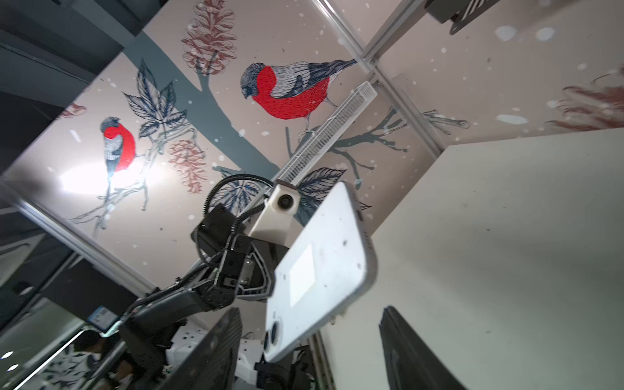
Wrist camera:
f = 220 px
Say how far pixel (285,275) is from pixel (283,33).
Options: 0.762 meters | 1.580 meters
0.762 meters

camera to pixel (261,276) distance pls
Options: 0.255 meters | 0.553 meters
0.255 meters

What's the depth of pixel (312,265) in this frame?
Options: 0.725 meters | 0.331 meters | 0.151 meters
0.151 meters

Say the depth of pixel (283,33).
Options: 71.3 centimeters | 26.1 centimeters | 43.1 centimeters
71.3 centimeters

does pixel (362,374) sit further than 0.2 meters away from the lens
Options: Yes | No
Yes

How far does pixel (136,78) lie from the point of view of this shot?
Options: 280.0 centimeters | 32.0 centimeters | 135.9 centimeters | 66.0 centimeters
66.0 centimeters

